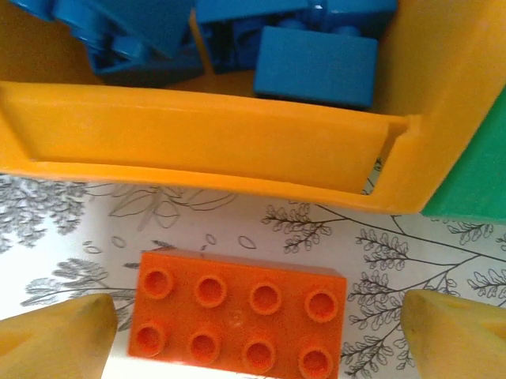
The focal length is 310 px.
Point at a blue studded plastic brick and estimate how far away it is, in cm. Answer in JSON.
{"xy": [308, 66], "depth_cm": 8.1}
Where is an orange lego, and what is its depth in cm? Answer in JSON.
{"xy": [206, 312], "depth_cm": 9.2}
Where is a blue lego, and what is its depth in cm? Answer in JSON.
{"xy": [41, 13], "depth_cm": 6.9}
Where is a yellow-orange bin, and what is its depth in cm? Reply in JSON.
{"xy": [69, 126], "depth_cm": 7.5}
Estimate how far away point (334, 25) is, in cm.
8.6
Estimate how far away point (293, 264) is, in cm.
10.7
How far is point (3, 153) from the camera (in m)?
0.08
